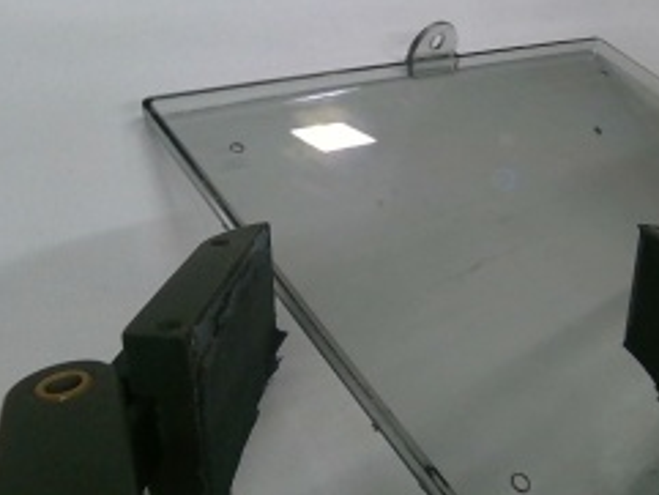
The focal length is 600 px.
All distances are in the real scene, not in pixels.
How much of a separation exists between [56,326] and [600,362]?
125mm

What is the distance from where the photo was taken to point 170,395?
0.066m

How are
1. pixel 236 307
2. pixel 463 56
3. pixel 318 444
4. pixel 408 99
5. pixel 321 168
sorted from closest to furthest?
pixel 236 307
pixel 318 444
pixel 321 168
pixel 408 99
pixel 463 56

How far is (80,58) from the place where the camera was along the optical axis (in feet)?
0.469

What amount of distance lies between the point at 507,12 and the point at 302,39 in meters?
0.097

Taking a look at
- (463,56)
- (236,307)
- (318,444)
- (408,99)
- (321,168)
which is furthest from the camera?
(463,56)

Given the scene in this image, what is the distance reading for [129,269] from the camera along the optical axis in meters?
0.122

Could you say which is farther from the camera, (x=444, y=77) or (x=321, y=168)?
(x=444, y=77)

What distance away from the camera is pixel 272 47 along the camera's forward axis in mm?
167

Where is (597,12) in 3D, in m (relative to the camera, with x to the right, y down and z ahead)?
(0.119, -0.105, 0.253)

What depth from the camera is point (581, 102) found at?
0.210m

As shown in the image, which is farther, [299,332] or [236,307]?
[299,332]

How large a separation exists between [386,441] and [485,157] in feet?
0.316

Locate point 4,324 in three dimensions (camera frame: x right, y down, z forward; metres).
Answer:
(-0.056, 0.013, 0.110)

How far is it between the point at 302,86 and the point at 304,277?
0.064 meters

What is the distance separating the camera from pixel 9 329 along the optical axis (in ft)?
0.360

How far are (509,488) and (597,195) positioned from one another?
109 millimetres

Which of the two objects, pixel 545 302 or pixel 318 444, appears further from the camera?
pixel 545 302

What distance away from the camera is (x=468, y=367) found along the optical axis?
129mm

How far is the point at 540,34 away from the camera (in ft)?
0.738

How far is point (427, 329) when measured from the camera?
0.131 m

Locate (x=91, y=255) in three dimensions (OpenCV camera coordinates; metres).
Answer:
(-0.046, 0.002, 0.121)
